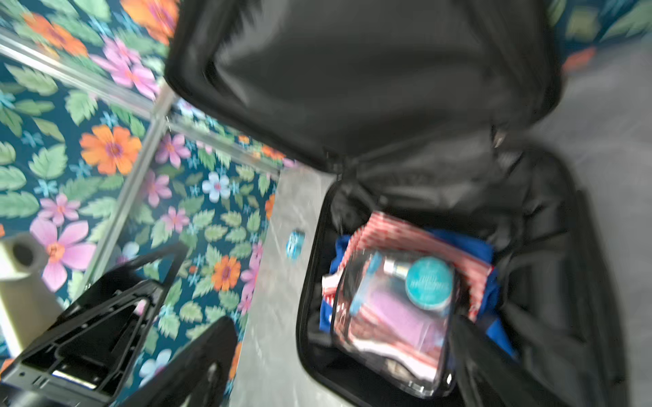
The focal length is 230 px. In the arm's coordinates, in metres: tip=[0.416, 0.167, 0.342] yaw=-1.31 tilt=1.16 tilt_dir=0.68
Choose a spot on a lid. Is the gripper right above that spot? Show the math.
Lid: at (467, 60)
Where the gripper would land: (495, 332)
Gap right in the image ≈ 0.078 m, ignoring height (the point only appears left of the landing spot because of the viewpoint)
Gap up in the image ≈ 0.200 m
Image right, in the arm's axes = (cos(yaw), sin(yaw)) = (cos(-1.31), sin(-1.31)) = (0.258, -0.966)
Image up, in the arm's axes = (-sin(yaw), cos(yaw)) = (0.966, 0.258)
Move = gap right × image right + gap up × image up = 0.078 × (0.258, -0.966) + 0.200 × (0.966, 0.258) = (0.213, -0.024) m
Target = tip + move = (0.416, 0.167) + (0.213, -0.024) = (0.629, 0.143) m
Distance to move = √(0.213² + (-0.024)²) = 0.214 m
Lined up (within 0.02 m)? 0.214 ≥ 0.02, so no
